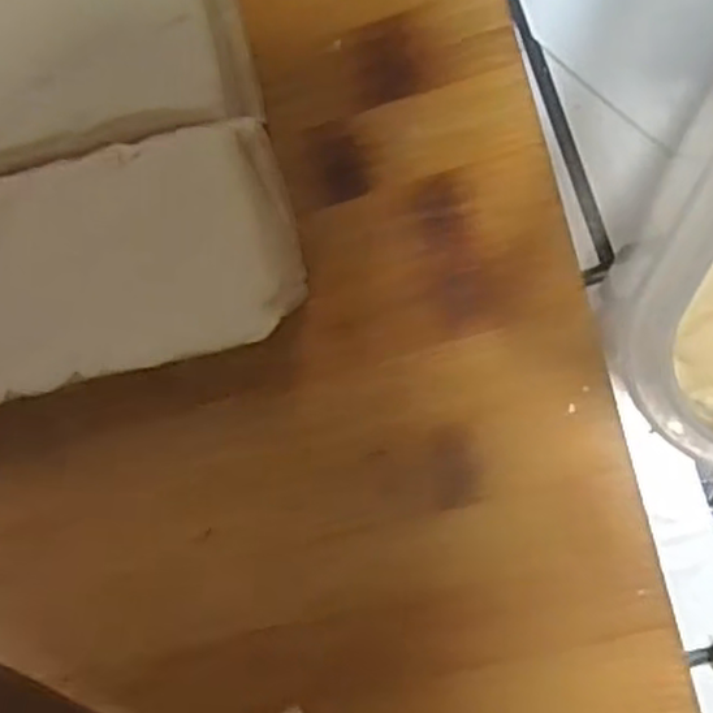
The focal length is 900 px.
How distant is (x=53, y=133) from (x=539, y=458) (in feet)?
0.433

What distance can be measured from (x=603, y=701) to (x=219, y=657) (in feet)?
0.303

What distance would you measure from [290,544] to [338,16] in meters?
0.127

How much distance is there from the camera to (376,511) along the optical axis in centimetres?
22.3

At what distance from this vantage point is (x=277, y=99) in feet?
0.687

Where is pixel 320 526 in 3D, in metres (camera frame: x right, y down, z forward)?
(-0.009, 0.041, 0.225)

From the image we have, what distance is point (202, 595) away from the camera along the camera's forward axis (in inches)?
9.04

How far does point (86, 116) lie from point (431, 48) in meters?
0.083

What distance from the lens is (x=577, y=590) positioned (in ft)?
0.734

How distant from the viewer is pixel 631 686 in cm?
22.6

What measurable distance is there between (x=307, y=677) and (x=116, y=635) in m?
0.050

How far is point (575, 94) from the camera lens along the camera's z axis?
0.230 meters

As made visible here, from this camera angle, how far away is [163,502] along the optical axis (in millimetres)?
227

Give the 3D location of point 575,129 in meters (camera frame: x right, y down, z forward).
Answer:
(0.055, -0.058, 0.230)

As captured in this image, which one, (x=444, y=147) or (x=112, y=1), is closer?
(x=112, y=1)

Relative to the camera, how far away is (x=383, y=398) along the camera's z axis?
8.64 inches

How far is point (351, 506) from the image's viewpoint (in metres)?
0.223

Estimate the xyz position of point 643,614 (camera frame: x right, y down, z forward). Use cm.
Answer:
(6.6, 6.0, 22.4)

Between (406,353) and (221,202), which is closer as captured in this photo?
(221,202)

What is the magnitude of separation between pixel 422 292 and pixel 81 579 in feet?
0.370
